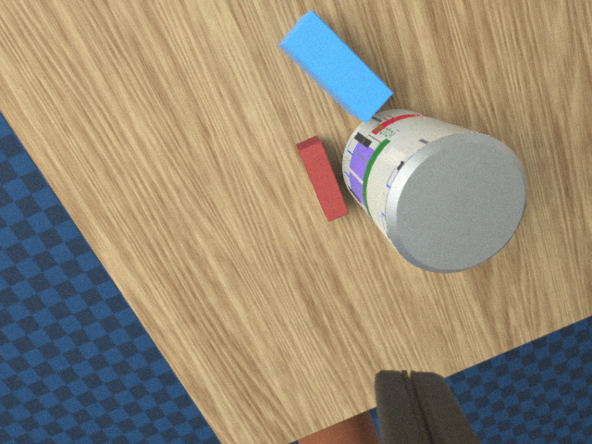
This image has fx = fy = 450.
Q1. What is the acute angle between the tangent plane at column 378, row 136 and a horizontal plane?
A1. ~90 degrees

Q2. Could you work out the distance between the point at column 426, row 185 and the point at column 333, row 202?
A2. ~0.10 metres

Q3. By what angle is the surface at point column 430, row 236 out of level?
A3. ~0 degrees

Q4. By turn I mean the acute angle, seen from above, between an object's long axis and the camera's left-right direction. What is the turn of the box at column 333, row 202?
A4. ~68 degrees

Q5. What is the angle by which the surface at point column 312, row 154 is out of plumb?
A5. ~90 degrees

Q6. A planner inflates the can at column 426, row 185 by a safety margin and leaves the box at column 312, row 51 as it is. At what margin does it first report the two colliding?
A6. ~0.01 metres

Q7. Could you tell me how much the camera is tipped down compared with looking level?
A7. ~69 degrees

